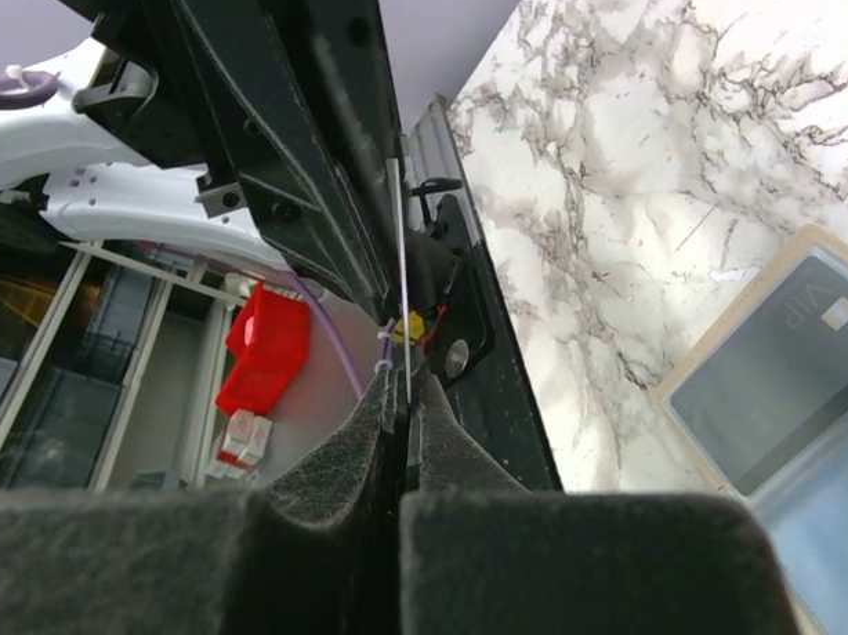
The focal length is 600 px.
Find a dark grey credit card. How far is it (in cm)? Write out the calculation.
Position in the image: (819, 344)
Endpoints: (747, 318), (836, 420)
Size in pixels = √((836 − 747)² + (420 − 318)²) = 135 px
Real size ≈ 5.6 cm
Distance from the camera = focal length × real size / size in pixels = 600 × 5.6 / 135 = 24.9 cm
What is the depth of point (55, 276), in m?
2.464
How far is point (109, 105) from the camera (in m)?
0.308
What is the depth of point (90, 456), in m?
2.155
